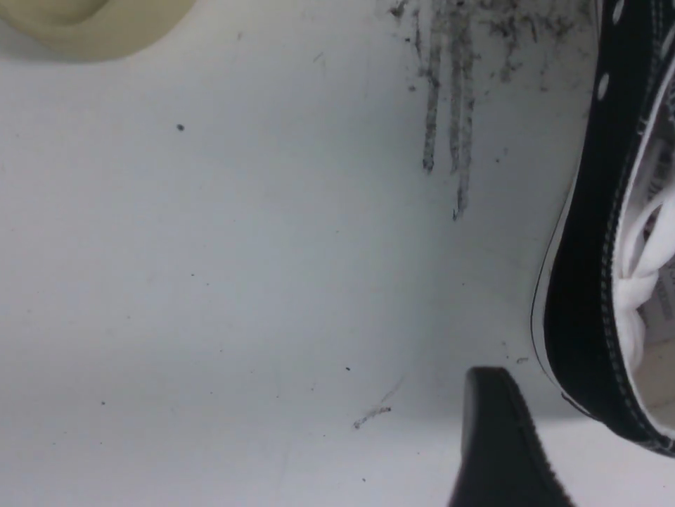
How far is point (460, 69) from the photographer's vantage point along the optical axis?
10.05 inches

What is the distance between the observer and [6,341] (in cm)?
27.2

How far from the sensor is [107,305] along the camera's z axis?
0.268 meters

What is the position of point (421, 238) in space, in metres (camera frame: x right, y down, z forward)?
(0.034, -0.006, 0.257)

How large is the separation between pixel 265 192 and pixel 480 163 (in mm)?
88

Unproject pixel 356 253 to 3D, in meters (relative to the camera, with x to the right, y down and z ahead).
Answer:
(0.008, 0.000, 0.259)

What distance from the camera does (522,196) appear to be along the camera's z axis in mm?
253

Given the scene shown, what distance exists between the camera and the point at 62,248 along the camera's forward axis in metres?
0.269

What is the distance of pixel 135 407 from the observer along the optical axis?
26.8cm

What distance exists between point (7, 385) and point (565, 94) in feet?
0.853

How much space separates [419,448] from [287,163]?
128mm

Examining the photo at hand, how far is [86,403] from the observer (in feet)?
0.885

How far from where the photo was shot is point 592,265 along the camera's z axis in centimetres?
18.8

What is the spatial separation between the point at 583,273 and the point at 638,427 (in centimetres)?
4.6

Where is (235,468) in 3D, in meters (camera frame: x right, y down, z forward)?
(-0.042, 0.089, 0.264)

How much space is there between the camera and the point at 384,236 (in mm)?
258

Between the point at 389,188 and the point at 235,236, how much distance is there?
0.066 m

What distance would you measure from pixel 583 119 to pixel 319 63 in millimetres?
107
